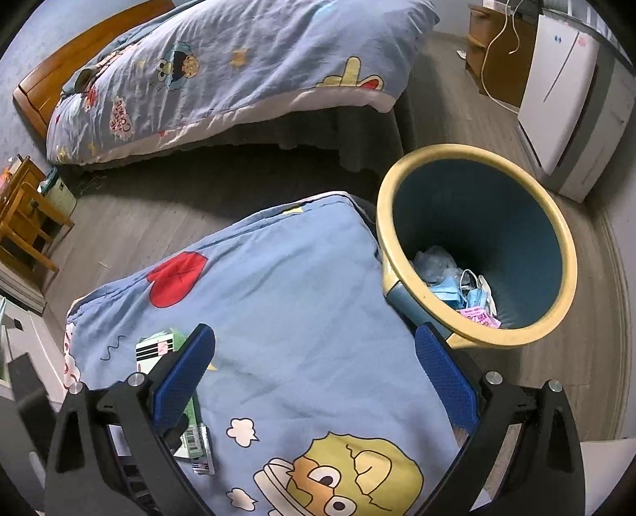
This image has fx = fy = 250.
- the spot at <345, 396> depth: 0.189 meters
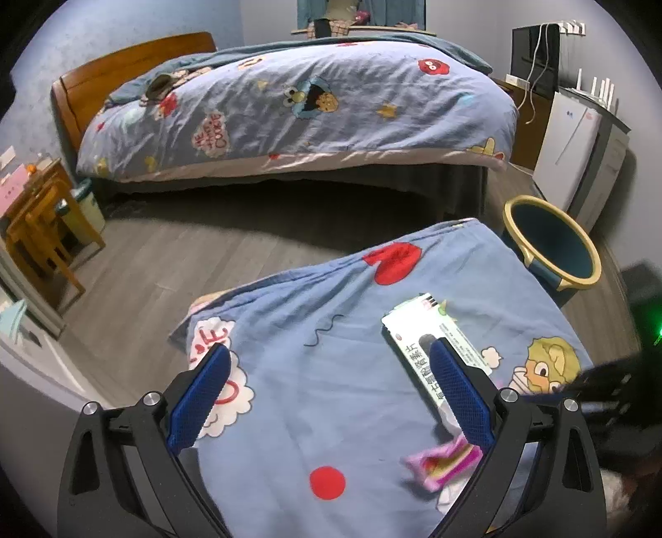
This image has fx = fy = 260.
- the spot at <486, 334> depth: 0.279 meters
